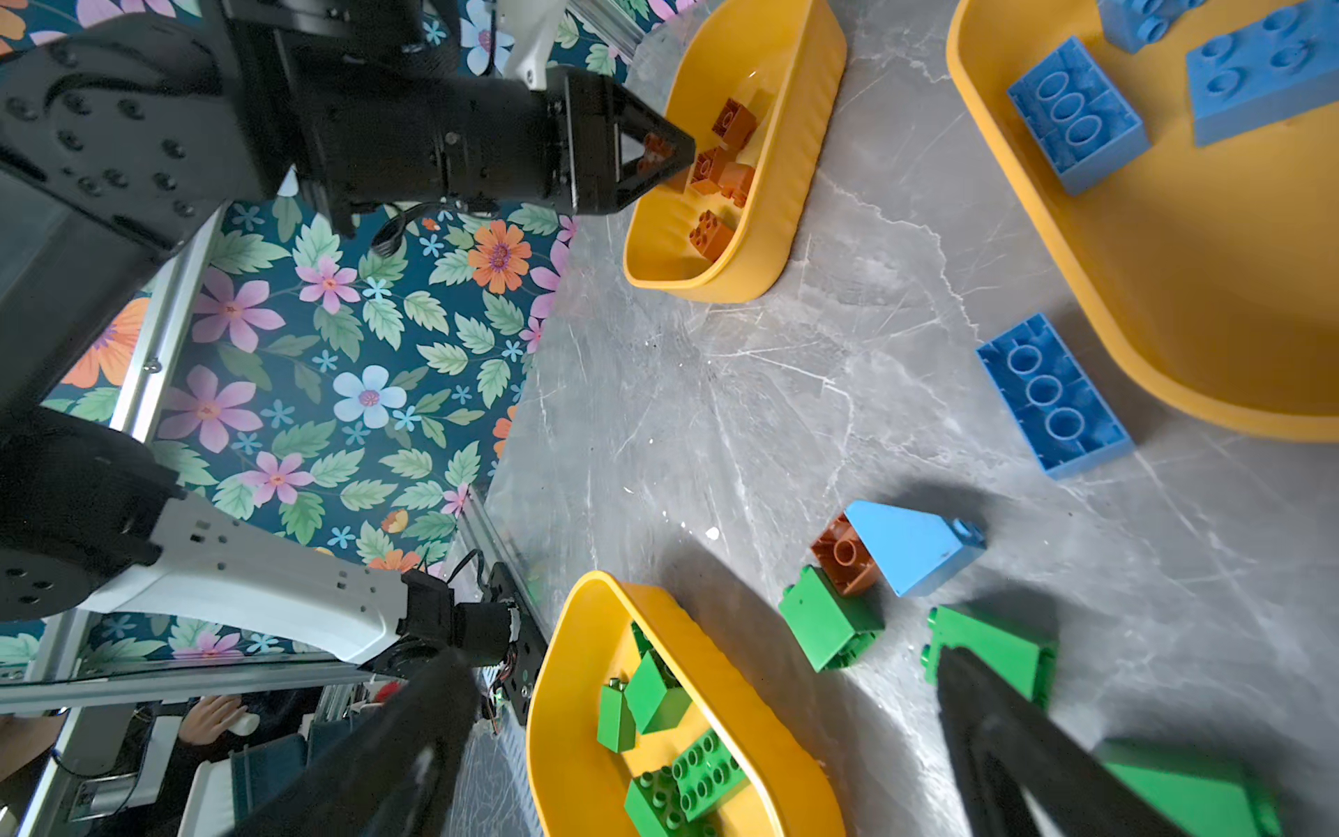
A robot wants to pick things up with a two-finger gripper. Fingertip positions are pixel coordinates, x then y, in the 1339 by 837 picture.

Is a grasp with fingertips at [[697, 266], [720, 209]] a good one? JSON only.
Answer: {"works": true}

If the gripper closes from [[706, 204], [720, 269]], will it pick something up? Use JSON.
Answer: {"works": true}

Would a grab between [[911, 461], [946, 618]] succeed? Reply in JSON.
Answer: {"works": false, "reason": "blocked"}

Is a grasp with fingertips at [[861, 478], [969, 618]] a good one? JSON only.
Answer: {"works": false, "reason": "blocked"}

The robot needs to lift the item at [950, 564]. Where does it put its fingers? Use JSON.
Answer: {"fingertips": [[914, 619], [927, 492]]}

